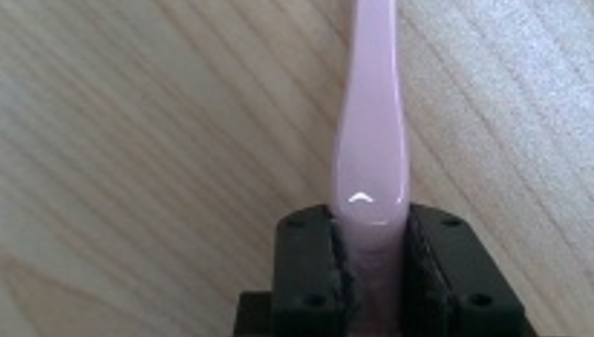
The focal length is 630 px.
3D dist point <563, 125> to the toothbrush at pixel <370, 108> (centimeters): 4
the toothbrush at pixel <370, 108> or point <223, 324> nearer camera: toothbrush at pixel <370, 108>
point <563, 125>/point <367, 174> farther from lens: point <563, 125>
